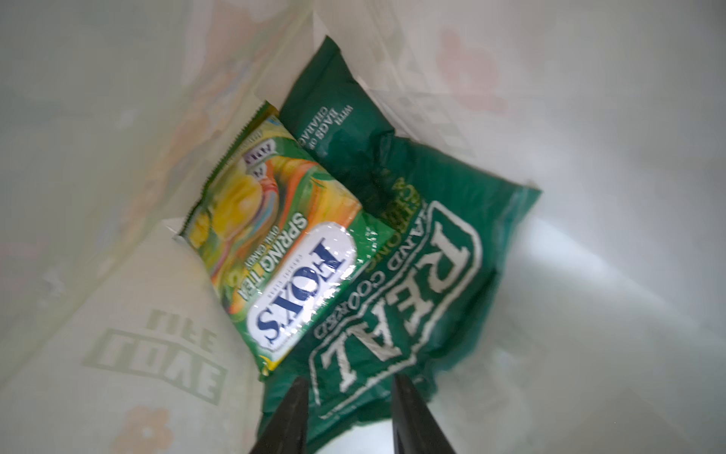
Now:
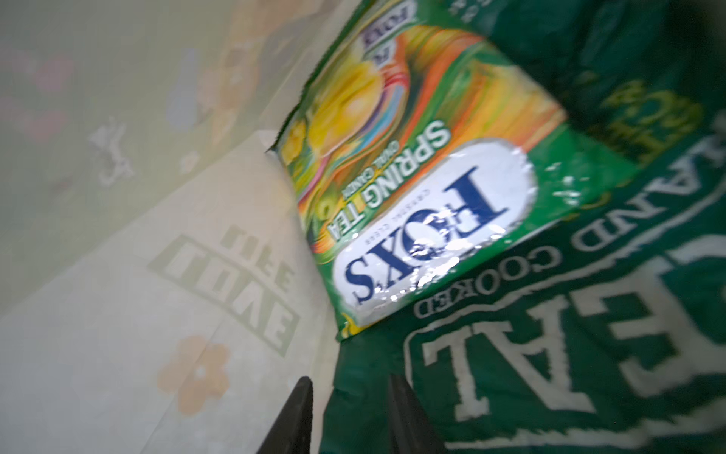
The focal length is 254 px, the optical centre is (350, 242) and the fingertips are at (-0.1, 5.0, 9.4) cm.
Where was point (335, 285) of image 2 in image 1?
[250, 334]
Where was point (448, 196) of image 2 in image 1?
[313, 257]
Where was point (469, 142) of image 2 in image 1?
[317, 224]
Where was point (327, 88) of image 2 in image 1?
[222, 190]
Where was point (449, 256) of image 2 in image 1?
[321, 294]
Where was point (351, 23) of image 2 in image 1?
[234, 146]
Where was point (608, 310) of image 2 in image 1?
[398, 299]
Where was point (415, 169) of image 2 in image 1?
[291, 243]
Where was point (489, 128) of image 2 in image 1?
[326, 216]
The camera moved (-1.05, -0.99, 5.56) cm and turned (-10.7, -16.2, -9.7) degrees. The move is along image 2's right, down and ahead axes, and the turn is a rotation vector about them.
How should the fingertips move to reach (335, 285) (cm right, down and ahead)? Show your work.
Same point in image 1: (250, 334)
Lens distortion: small, but non-square pixels can throw off triangulation
Depth by eye ≈ 13.1 cm
Right of the camera ≈ -0.8 cm
Down from the camera ≈ 2.0 cm
From the fingertips = (right, down, depth) - fingertips = (-0.8, 2.0, 13.1) - (-0.1, 5.0, 9.4) = (-0.7, -3.0, 3.7) cm
Would closing now pinch that exact spot? no
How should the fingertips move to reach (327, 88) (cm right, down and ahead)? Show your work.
Same point in image 1: (222, 190)
Lens distortion: small, but non-square pixels can throw off triangulation
Depth by eye ≈ 14.0 cm
Right of the camera ≈ -1.3 cm
Down from the camera ≈ -7.9 cm
From the fingertips = (right, down, depth) - fingertips = (-1.3, -7.9, 14.0) - (-0.1, 5.0, 9.4) = (-1.2, -12.9, 4.6) cm
Would closing now pinch that exact spot? no
